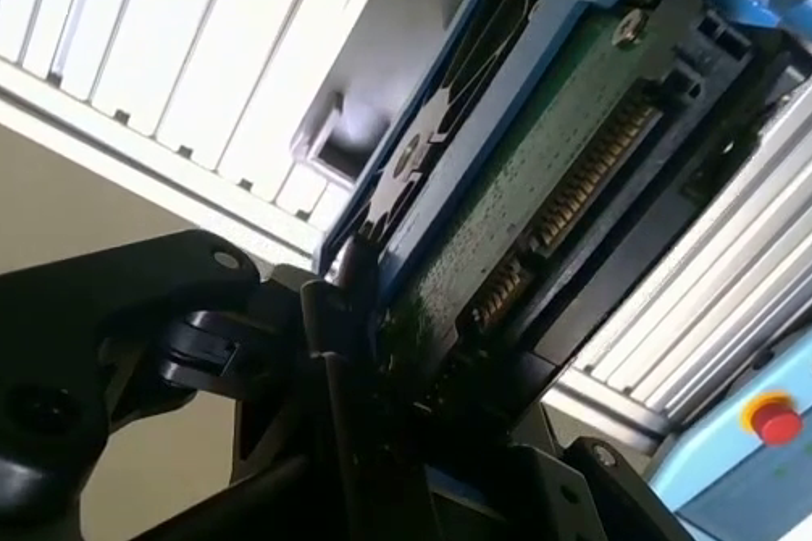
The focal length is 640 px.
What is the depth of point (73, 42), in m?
0.363
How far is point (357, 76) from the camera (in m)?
0.358
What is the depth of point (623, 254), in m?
0.095
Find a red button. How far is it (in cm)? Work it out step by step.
Location: (777, 422)
Edges: (764, 406), (790, 441)
Size in pixels = sqrt((790 - 764)^2 + (441 - 406)^2) = 44 px
Actual size ≈ 3.0 cm
Distance = focal length * actual size / size in pixels = 640 * 3.0 / 44 = 43.6 cm
